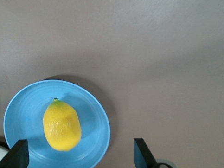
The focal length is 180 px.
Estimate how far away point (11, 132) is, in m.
0.34
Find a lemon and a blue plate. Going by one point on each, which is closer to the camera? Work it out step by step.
Lemon: pixel (62, 124), depth ≈ 28.0 cm
Blue plate: pixel (93, 136), depth ≈ 33.9 cm
Comparison: 28.0 < 33.9
Closer to the camera: lemon
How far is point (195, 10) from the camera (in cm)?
29.2
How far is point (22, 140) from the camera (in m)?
0.14
